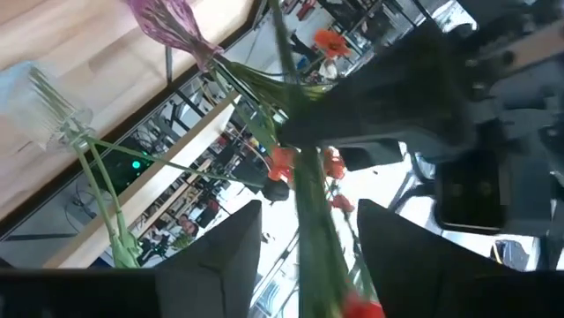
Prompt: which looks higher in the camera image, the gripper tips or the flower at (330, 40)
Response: The flower at (330, 40).

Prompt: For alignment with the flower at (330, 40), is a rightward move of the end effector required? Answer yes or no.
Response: Yes.

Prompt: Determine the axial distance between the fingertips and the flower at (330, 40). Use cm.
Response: 17.8 cm.

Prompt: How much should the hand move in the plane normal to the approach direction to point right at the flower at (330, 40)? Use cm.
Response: Right 3.1 cm, up 6.6 cm.

